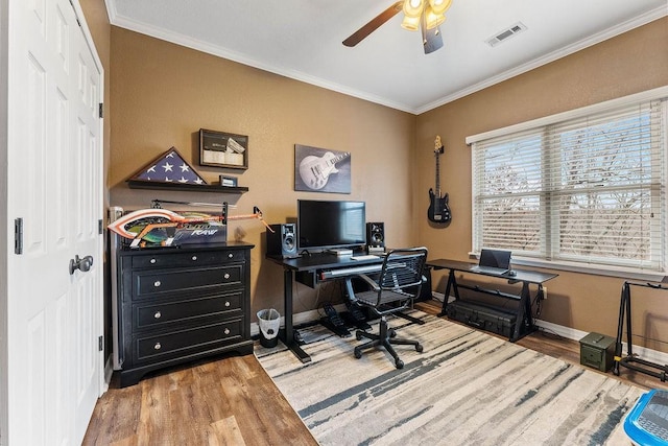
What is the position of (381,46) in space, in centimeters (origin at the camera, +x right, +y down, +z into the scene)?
(44, -162, 263)

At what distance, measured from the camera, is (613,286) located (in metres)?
2.48

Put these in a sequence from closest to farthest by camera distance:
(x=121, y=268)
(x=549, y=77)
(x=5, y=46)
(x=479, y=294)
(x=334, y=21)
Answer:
(x=5, y=46), (x=121, y=268), (x=334, y=21), (x=549, y=77), (x=479, y=294)

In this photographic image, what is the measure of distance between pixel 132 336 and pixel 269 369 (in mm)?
979

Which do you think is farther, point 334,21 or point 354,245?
point 354,245

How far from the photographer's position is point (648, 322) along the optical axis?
2301mm

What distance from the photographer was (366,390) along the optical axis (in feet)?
6.36

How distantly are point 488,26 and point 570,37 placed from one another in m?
0.81

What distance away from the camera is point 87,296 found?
1517mm

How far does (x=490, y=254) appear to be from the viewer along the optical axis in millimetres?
3078

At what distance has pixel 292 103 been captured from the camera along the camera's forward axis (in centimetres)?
310

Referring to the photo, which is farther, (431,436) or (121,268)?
(121,268)

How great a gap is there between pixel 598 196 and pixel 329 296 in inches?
109

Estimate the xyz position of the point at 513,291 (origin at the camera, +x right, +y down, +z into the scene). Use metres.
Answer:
(1.97, 0.76, 3.16)

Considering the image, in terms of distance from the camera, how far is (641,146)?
2.34 metres

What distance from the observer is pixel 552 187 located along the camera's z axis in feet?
9.35

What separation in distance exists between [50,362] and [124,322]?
0.99m

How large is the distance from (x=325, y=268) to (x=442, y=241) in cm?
208

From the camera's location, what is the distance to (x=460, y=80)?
3.31 meters

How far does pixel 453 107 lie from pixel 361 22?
1.95 m

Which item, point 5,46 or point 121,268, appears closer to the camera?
point 5,46

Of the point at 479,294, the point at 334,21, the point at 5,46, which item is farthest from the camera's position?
the point at 479,294

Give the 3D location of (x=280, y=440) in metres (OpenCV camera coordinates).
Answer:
(-0.28, 1.14, 1.50)
